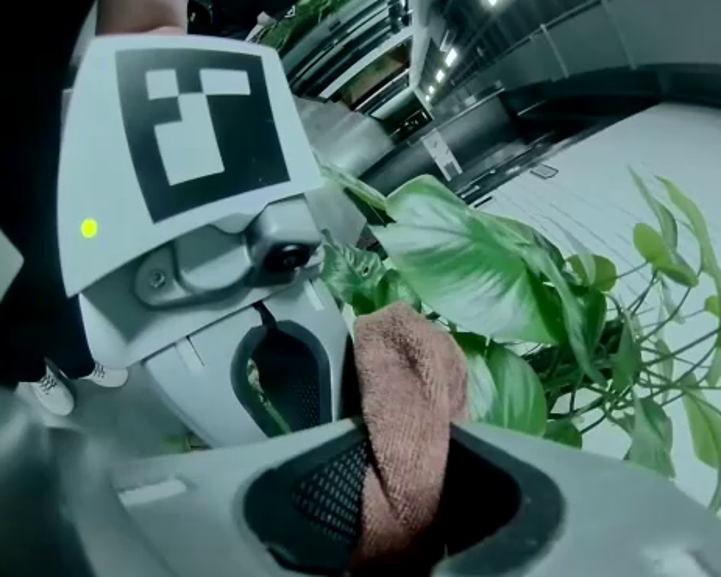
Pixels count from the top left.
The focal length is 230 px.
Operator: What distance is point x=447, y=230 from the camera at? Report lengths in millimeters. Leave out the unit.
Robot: 138
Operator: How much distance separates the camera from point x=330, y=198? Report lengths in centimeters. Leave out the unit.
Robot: 288.2
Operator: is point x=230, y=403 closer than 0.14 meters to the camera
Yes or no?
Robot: yes
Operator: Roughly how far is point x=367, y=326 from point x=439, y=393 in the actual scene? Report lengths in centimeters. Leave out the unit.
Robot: 4.2
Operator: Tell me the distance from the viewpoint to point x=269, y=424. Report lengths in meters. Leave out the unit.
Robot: 0.110
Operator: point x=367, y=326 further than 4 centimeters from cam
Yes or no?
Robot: yes
